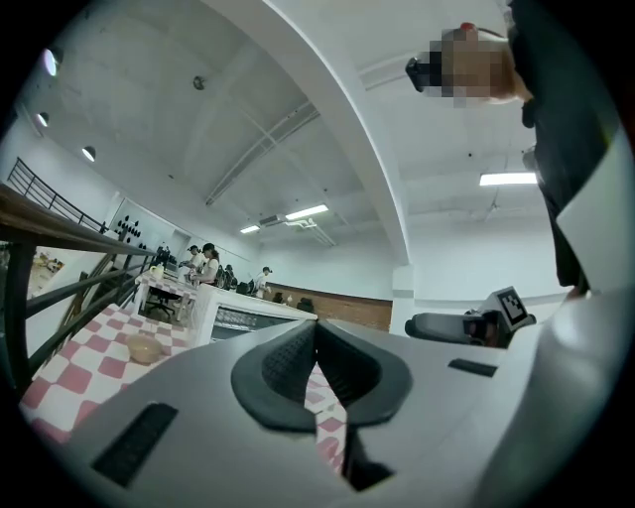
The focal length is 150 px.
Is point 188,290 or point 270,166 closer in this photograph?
point 188,290

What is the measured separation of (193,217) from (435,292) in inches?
294.04

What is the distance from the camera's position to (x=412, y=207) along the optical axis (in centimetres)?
286.7

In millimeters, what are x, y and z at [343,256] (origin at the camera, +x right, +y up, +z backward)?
(792, -173, -4052)

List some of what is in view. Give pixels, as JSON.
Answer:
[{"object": "oven", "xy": [248, 316]}]

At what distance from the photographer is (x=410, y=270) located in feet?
8.802

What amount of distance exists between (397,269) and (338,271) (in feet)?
5.072

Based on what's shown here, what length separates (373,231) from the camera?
379.1 cm

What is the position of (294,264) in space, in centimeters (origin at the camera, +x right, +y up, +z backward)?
(-70.0, -48.3, -501.8)

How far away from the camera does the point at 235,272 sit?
562.8cm

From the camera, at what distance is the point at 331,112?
2.499ft

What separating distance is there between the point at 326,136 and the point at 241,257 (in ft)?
17.787

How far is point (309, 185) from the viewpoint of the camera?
3.252 meters

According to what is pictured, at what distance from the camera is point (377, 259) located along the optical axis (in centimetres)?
346.9

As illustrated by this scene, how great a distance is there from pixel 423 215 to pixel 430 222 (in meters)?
0.328

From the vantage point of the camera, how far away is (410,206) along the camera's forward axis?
2.855 meters

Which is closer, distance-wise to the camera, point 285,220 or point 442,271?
point 442,271

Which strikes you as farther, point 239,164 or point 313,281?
point 313,281
